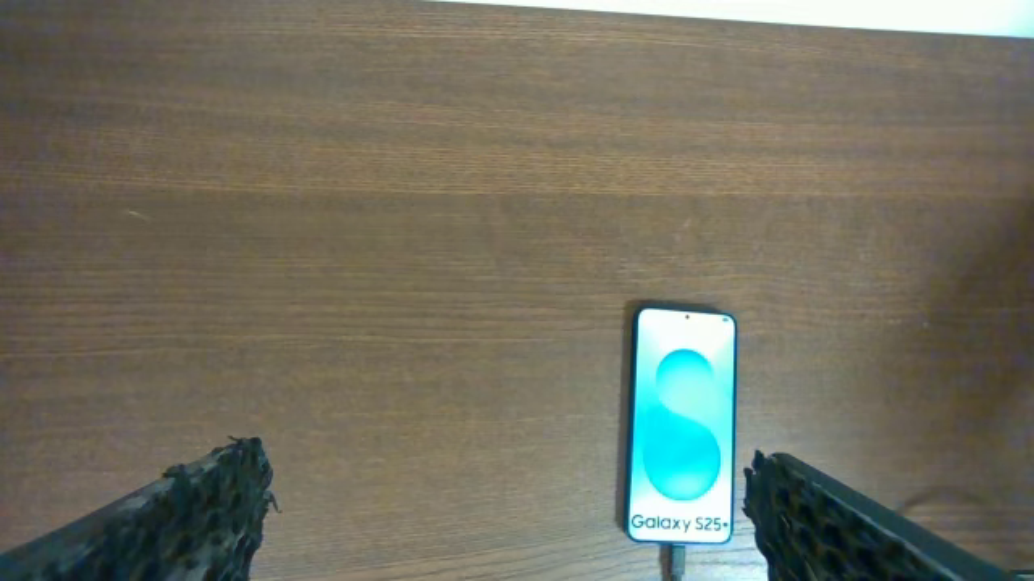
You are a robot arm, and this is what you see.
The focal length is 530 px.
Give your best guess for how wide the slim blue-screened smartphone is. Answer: 7.5 cm
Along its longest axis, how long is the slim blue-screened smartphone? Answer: 15.9 cm
